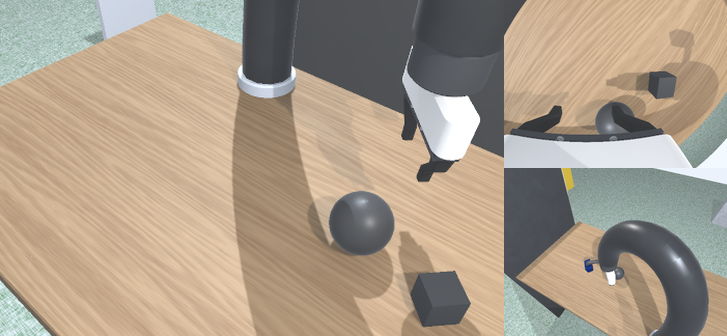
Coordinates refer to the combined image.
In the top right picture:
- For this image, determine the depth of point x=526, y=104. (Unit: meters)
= 0.193
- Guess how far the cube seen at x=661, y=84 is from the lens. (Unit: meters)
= 0.187
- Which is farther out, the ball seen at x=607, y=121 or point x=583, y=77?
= point x=583, y=77
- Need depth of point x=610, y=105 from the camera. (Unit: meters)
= 0.185
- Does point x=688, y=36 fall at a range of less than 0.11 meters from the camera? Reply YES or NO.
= NO
